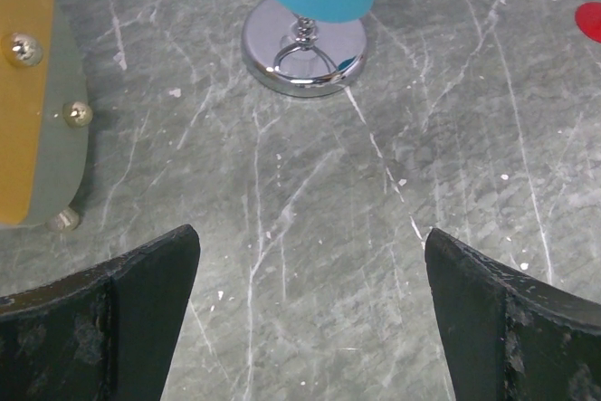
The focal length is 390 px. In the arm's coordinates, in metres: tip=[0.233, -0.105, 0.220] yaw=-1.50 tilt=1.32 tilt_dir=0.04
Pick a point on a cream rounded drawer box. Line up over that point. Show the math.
Cream rounded drawer box: pixel (16, 110)
Where the gripper would land: (294, 307)
Offset right in the image: about -0.195 m
Offset up in the image: about 0.106 m
Image right, in the arm's axes = (cos(yaw), sin(yaw)) = (cos(-1.50), sin(-1.50)) = (0.071, -0.997)
Image up, in the arm's axes = (-sin(yaw), cos(yaw)) = (0.997, 0.071)
Move = offset right * image right + offset up * image up = -0.195 * (0.071, -0.997) + 0.106 * (0.997, 0.071) = (0.092, 0.202) m
Target = tip + move = (0.233, -0.105) + (0.092, 0.202) = (0.325, 0.097) m
Distance to move = sqrt(0.092^2 + 0.202^2) = 0.222 m
Lined up already (within 0.02 m)? 0.222 >= 0.02, so no
